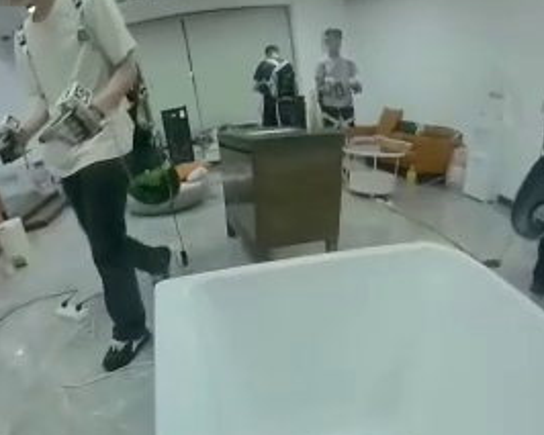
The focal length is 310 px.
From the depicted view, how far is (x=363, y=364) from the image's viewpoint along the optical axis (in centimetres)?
73.7

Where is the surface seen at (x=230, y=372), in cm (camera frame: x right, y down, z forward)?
(-8.1, 34.8, 64.5)

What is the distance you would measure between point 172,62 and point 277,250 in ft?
14.392

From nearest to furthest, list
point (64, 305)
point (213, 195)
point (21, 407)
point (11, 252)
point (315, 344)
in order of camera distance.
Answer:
point (315, 344)
point (21, 407)
point (64, 305)
point (11, 252)
point (213, 195)

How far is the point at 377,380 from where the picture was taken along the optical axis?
0.745 m

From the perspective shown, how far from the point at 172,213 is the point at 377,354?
103.43 inches

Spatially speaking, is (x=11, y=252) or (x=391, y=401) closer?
(x=391, y=401)

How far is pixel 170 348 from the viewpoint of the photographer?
16.55 inches

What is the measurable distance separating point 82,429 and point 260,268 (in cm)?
87.4

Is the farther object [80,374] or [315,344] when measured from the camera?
[80,374]

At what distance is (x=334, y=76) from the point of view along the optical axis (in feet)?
11.833

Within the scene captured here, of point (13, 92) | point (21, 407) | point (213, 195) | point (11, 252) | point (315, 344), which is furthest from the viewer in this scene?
point (13, 92)

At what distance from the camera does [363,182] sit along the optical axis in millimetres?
3356

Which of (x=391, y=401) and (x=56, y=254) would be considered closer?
(x=391, y=401)

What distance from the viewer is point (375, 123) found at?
5.397m

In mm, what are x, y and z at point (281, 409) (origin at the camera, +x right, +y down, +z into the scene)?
(49, 459, 680)

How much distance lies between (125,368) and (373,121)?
17.850 ft

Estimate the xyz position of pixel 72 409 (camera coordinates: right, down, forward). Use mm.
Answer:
(-730, 703, 836)

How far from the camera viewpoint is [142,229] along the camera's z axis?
2.732 metres

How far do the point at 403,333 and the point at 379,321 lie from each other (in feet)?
0.270

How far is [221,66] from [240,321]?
549.2 centimetres

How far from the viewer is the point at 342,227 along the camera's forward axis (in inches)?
103.11

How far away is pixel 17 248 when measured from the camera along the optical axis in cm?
216.9
